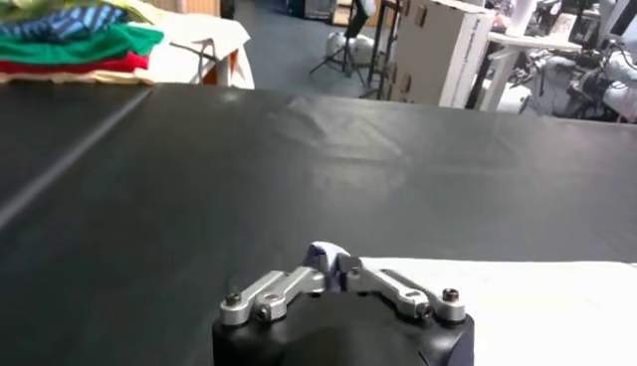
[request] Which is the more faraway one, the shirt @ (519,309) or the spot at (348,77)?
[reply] The spot at (348,77).
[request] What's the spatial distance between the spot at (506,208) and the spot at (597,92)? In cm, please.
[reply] 206.3 centimeters.
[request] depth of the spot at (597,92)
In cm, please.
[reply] 180.0 centimeters.
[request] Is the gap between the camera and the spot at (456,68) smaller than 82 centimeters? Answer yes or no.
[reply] No.
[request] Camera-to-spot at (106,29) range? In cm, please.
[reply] 51.0 centimeters.
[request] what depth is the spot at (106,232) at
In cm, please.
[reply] 25.9 centimeters.
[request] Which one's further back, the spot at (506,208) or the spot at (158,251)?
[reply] The spot at (506,208).
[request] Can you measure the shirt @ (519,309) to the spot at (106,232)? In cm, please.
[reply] 31.8 centimeters.
